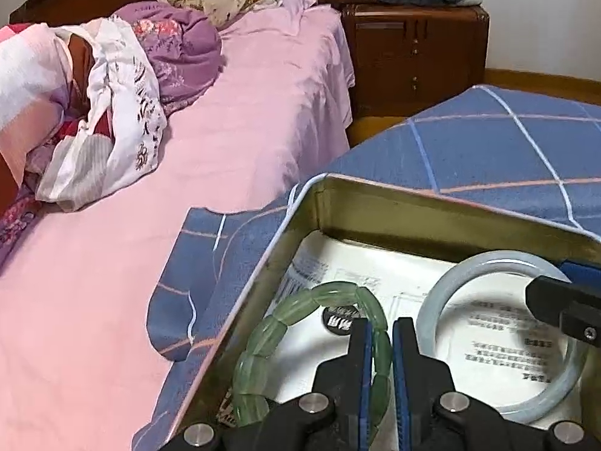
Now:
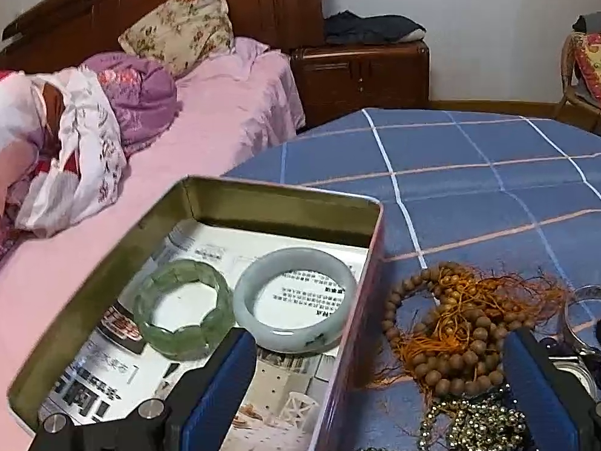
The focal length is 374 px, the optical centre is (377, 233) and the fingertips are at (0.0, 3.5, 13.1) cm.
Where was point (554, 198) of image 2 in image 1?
out of view
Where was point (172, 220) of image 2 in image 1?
[295, 234]
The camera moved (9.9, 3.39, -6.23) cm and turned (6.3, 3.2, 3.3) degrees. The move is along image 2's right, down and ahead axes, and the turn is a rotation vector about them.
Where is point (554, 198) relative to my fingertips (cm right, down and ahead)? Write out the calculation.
Match in image 1: out of view, so can't triangulate
Depth by eye ≈ 29.2 cm
Right of the camera ≈ 15.0 cm
Down from the camera ≈ -2.9 cm
Offset = (right, down, depth) - fingertips = (15.0, -2.9, 29.2) - (0.0, 3.5, 13.1) = (15.0, -6.4, 16.1) cm
Between the fingers? no
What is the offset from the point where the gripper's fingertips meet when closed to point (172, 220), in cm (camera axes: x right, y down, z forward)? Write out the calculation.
Match in image 1: (295, 234)
Lens distortion: too large to triangulate
Depth by eye ≈ 24.0 cm
Right of the camera ≈ -14.8 cm
Down from the camera ≈ -1.0 cm
Offset = (right, down, depth) - fingertips = (-14.8, -1.0, 24.0) - (0.0, 3.5, 13.1) = (-14.8, -4.5, 10.9) cm
Between the fingers? no
